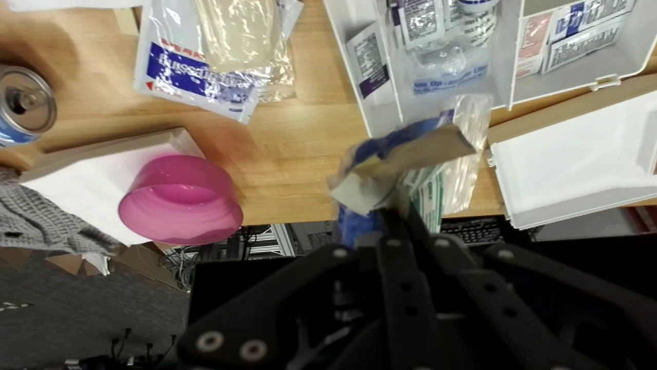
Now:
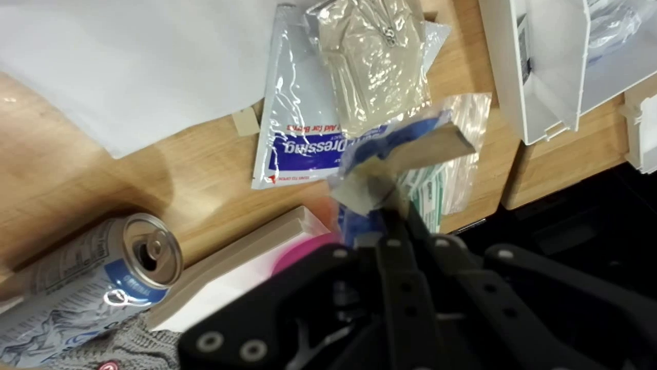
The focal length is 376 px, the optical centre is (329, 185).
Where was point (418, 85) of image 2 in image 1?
[277, 46]
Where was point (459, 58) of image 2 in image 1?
[321, 40]
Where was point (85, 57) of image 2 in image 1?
out of view
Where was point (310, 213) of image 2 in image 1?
[191, 138]
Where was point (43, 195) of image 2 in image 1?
out of view
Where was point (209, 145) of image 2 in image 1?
[96, 32]
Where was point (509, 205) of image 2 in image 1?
hidden
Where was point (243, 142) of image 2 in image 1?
[127, 42]
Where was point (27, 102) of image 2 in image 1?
out of view
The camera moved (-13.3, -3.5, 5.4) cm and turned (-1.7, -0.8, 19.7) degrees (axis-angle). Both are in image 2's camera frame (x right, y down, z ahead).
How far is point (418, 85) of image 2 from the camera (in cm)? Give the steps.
Match in image 1: (277, 46)
Lens distortion: small
Corrected for the turn = (277, 46) rotated by (1.7, 0.8, -19.7) degrees = (236, 59)
Shift in x = 236 - 418 = -182 px
Pixels from centre = 236 - 329 = -93 px
Depth = (focal length · move right - pixels from centre · move ahead) / shift = (376 · (-13.3) - (-93) · 5.4) / (-182) = (-5000.8 - (-502.2)) / (-182) = -4498.6 / (-182) = 24.7 cm
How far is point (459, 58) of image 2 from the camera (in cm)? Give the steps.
Match in image 1: (321, 40)
Lens distortion: small
Corrected for the turn = (321, 40) rotated by (1.7, 0.8, -19.7) degrees = (275, 38)
Shift in x = 275 - 459 = -184 px
Pixels from centre = 275 - 329 = -54 px
Depth = (focal length · move right - pixels from centre · move ahead) / shift = (376 · (-13.3) - (-54) · 5.4) / (-184) = (-5000.8 - (-291.6)) / (-184) = -4709.2 / (-184) = 25.6 cm
